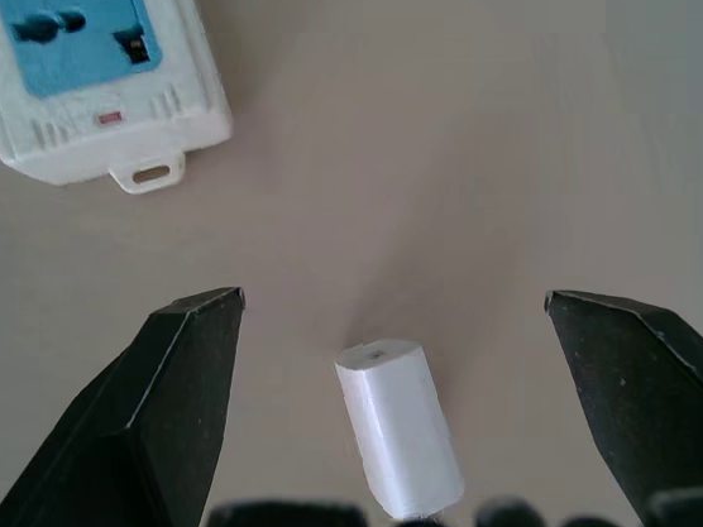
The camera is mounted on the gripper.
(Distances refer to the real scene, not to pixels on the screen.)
distance between the spot at (114, 437) and the spot at (42, 152) ... 10.3 centimeters.
the spot at (425, 276) → the spot at (687, 479) length ... 13.6 centimeters.
depth at the spot at (425, 276) ... 19.9 centimeters.
